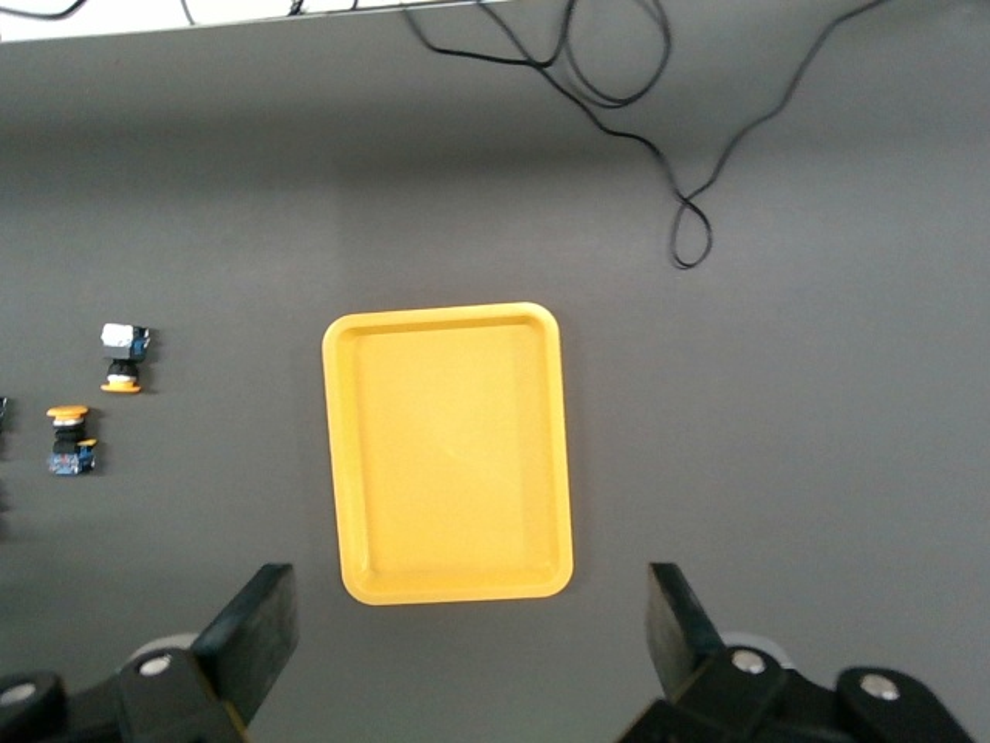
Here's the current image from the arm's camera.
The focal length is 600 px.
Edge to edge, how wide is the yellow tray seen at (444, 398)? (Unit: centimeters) 26.5 cm
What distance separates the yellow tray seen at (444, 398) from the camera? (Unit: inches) 27.5 in
